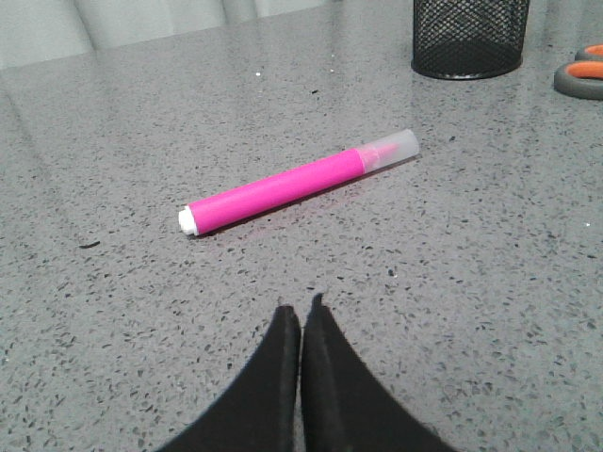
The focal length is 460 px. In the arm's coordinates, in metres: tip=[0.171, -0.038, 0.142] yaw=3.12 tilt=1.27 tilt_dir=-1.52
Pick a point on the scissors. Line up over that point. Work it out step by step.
Scissors: pixel (578, 79)
Spot straight below the gripper: (323, 419)
Error right in the picture ≈ 0.167 m
Error up in the picture ≈ 0.212 m
Picture right, in the arm's axes = (cos(yaw), sin(yaw)) = (cos(3.12), sin(3.12)) = (-1.000, 0.022)
Picture up, in the arm's axes = (-sin(yaw), cos(yaw)) = (-0.022, -1.000)
Move = error right × picture right + error up × picture up = 0.167 × (-1.000, 0.022) + 0.212 × (-0.022, -1.000) = (-0.172, -0.208) m
Goal = tip + move = (0.171, -0.038) + (-0.172, -0.208) = (-0.001, -0.246) m
Distance to move = √((-0.172)² + (-0.208)²) = 0.270 m
Lined up already (within 0.02 m)? 0.270 ≥ 0.02, so no
